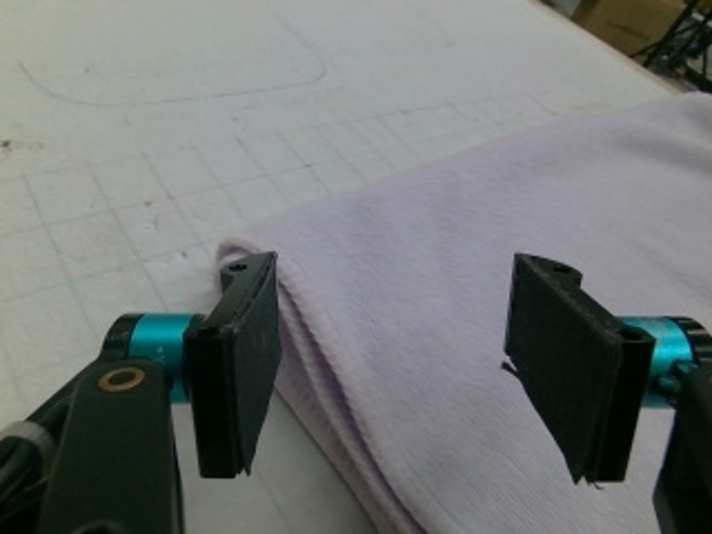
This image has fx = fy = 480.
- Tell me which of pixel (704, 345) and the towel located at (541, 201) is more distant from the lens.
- The towel located at (541, 201) is the farther one.
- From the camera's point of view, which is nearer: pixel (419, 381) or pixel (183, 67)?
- Should be pixel (419, 381).
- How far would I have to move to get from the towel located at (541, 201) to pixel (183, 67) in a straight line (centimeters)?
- roughly 18.2 cm
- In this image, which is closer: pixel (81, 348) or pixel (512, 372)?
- It's pixel (81, 348).
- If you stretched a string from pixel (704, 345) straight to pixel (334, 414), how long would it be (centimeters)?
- roughly 8.1 cm
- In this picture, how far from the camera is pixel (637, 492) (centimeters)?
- Pixel (637, 492) sits about 13.3 cm away.
